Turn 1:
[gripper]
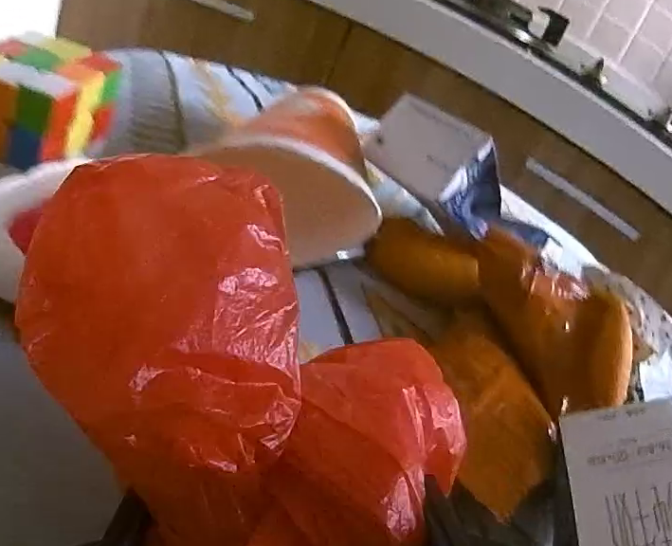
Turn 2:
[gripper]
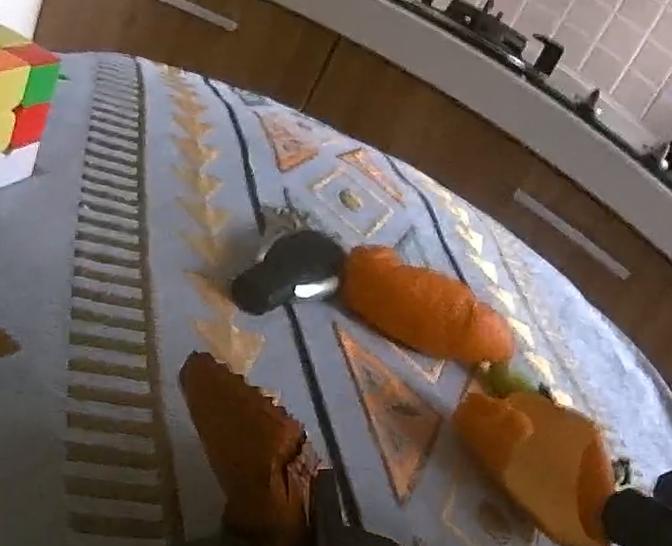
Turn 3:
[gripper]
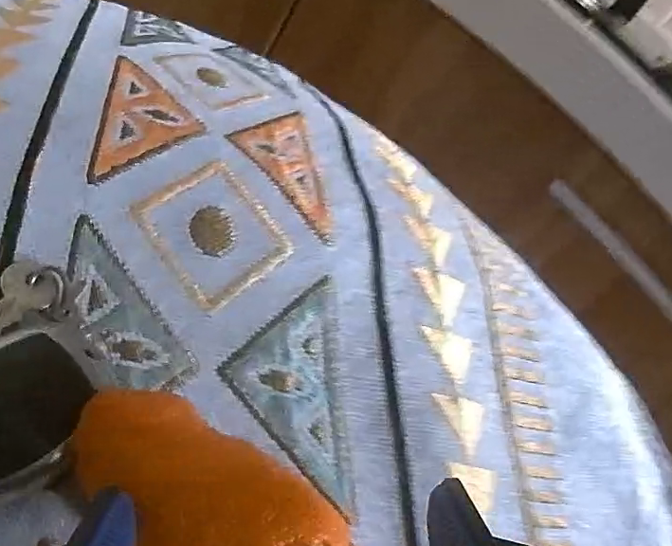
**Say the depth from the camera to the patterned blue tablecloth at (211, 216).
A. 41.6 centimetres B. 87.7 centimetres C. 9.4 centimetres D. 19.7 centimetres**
D

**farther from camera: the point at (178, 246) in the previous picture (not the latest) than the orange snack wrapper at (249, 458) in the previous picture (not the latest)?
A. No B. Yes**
B

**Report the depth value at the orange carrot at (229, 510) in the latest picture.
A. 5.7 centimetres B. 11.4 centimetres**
B

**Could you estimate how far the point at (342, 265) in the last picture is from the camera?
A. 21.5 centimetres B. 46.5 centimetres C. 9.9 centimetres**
A

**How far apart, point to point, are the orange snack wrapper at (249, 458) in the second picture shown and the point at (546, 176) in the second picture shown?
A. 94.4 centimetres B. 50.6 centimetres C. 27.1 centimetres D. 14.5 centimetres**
B

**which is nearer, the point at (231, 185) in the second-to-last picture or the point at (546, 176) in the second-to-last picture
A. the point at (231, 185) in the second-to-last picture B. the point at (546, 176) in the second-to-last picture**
A

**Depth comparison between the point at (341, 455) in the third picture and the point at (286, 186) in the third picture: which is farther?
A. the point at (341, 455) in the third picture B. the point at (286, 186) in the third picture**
B

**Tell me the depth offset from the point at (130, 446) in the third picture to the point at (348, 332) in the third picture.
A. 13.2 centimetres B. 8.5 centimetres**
B

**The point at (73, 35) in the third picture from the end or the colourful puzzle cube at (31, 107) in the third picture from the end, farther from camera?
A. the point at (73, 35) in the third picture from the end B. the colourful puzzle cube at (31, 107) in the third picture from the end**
A

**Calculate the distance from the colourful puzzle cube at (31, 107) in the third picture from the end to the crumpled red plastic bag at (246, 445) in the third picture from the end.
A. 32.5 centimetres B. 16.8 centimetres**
B

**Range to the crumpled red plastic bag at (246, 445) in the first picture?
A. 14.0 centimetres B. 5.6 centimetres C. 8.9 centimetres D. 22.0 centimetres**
C

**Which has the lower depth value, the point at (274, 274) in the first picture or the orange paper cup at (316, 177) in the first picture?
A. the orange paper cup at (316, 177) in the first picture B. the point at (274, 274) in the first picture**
B

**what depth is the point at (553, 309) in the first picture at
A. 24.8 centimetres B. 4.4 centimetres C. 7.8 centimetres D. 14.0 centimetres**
A

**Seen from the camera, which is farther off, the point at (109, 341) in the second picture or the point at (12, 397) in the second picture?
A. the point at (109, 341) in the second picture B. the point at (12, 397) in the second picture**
A

